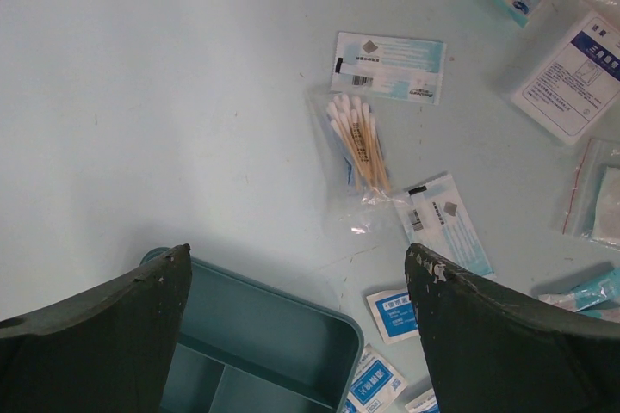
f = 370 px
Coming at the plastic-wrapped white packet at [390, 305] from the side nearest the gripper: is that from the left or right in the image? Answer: left
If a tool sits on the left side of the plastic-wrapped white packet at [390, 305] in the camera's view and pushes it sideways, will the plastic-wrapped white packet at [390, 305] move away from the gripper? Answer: yes
